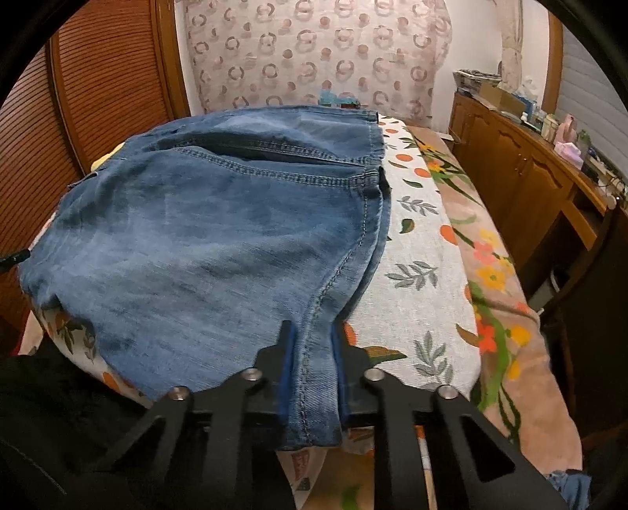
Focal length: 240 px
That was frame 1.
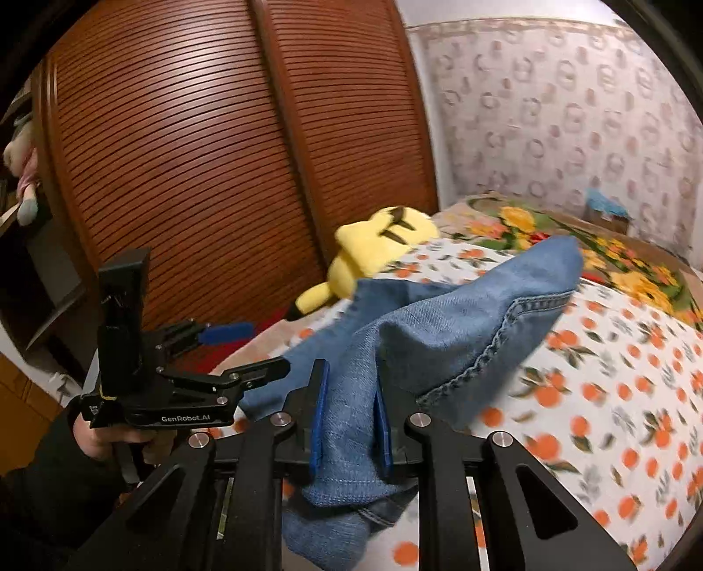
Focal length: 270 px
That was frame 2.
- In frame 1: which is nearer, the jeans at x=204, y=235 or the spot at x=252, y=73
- the jeans at x=204, y=235
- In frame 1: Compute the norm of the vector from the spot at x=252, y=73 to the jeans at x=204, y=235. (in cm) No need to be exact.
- 224 cm
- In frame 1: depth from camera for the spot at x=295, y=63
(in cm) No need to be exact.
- 150 cm
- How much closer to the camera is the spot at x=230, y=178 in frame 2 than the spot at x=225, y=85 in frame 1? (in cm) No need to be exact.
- 102 cm
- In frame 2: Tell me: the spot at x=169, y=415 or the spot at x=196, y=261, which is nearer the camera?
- the spot at x=169, y=415
